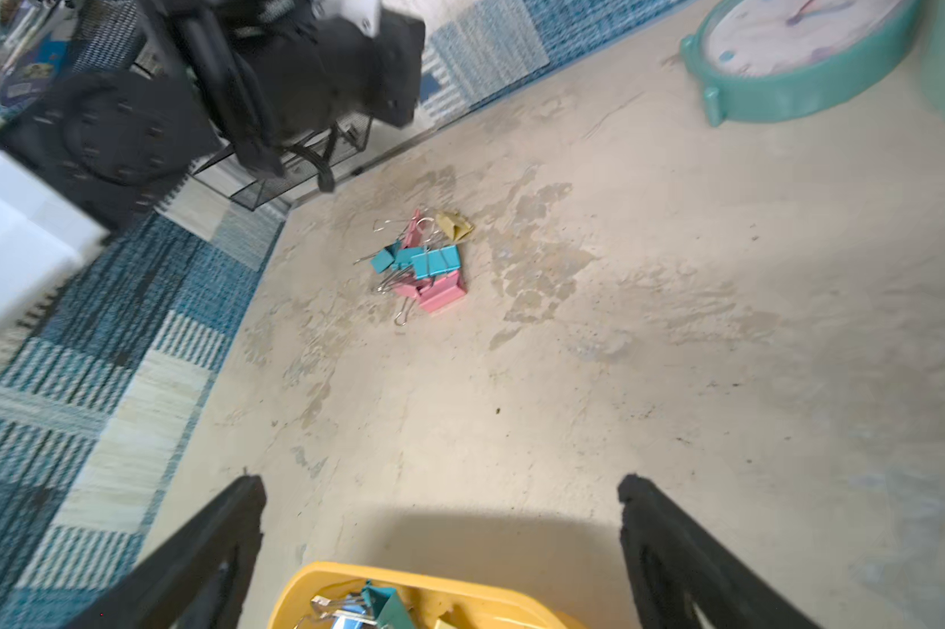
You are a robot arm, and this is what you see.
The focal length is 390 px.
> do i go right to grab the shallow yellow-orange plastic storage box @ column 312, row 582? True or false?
False
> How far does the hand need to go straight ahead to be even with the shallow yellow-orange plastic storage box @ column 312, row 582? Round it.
10 centimetres
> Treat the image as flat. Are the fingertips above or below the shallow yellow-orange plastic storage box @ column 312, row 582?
Above
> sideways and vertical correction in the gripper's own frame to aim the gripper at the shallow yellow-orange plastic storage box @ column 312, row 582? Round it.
Left by 9 centimetres, then down by 22 centimetres
